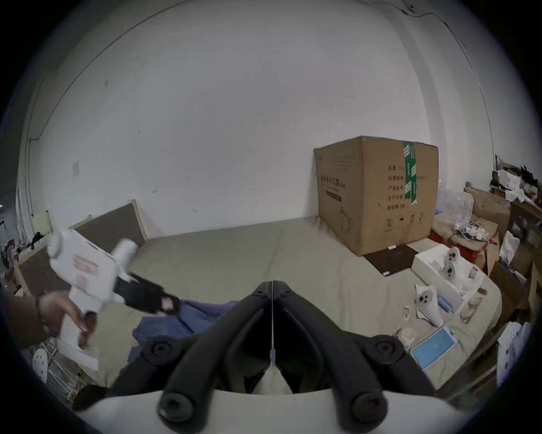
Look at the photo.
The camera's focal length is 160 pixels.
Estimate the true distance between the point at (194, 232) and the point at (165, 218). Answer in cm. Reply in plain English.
29.8 cm
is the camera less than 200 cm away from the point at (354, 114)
Yes
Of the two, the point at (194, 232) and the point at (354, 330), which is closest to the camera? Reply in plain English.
The point at (354, 330) is closer.
